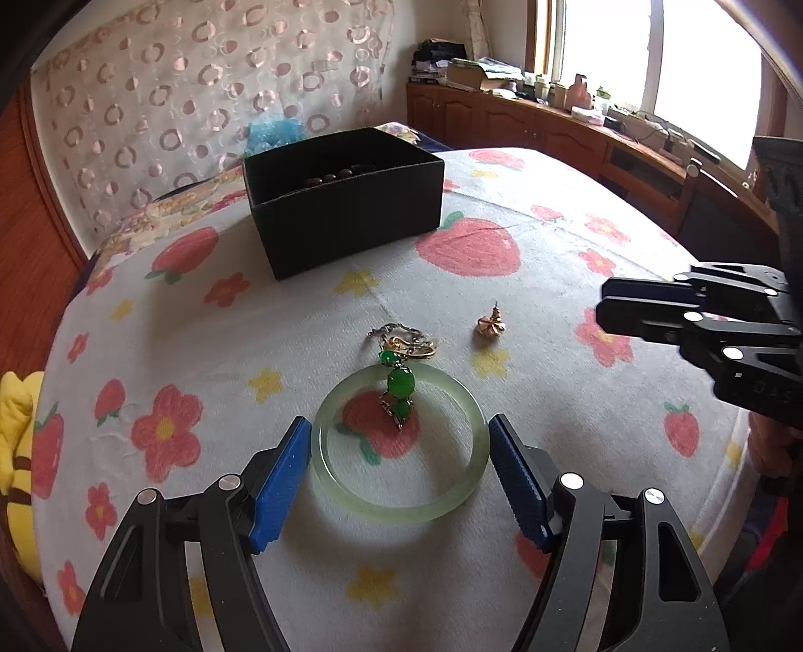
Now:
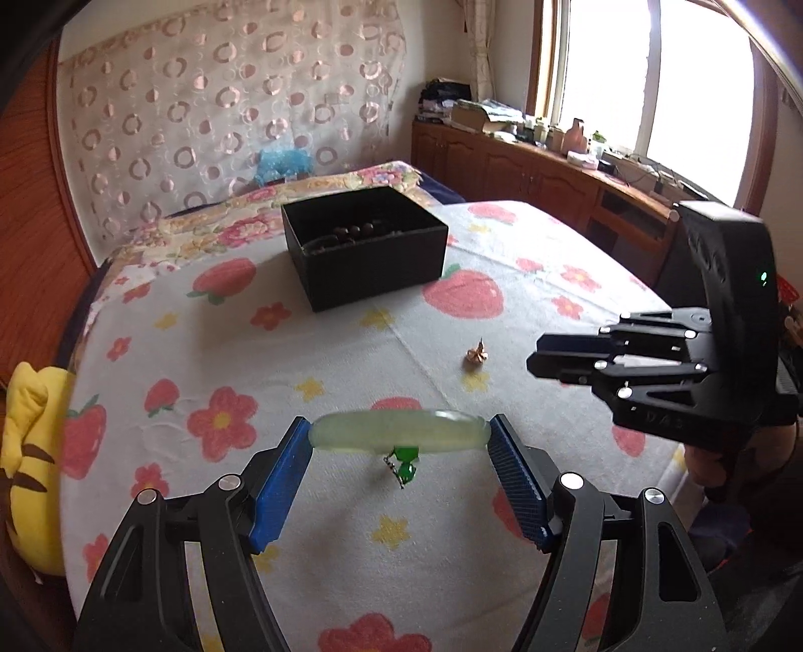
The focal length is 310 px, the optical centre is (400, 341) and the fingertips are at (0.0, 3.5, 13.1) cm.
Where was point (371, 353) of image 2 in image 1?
[345, 329]
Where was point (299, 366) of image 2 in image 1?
[255, 352]
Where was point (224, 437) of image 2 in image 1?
[167, 450]
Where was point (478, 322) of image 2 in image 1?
[490, 281]
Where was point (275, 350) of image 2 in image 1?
[229, 334]
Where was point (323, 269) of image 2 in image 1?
[283, 220]
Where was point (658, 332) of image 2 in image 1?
[738, 285]
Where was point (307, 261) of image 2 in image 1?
[260, 211]
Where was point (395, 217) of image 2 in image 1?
[379, 161]
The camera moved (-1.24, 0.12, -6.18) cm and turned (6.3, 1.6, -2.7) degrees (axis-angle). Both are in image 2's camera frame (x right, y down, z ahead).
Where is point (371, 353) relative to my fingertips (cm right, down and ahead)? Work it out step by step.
In image 1: (345, 329)
Lens distortion: small
With the camera's turn undone = (345, 329) rotated by (-6.3, -1.6, 2.7) degrees = (336, 360)
Disparity in x = 336 - 371 = -35 px
Pixels from centre = 336 - 400 = -64 px
Depth = (focal length * move right - pixels from centre * move ahead) / disparity = (310 * (-1.24) - (-64) * (-6.18)) / (-35) = (-384.4 - 395.52) / (-35) = -779.92 / (-35) = 22.3 cm
Right of the camera = (x - centre x) * depth / focal length = (371 - 400) * 22.3 / 310 = -2.1 cm
Down from the camera = (y - centre y) * depth / focal length = (353 - 341) * 22.3 / 310 = 0.9 cm
From the fingertips = (right, down, depth) - fingertips = (-2.1, 0.9, 22.3) - (0.0, 3.5, 13.1) = (-2.1, -2.6, 9.2) cm
Between the fingers? no
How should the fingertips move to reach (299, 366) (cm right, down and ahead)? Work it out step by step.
In image 1: (255, 352)
Lens distortion: too large to triangulate
Depth by eye ≈ 21.5 cm
Right of the camera ≈ -7.3 cm
Down from the camera ≈ 1.8 cm
From the fingertips = (right, down, depth) - fingertips = (-7.3, 1.8, 21.5) - (0.0, 3.5, 13.1) = (-7.3, -1.7, 8.4) cm
Between the fingers? no
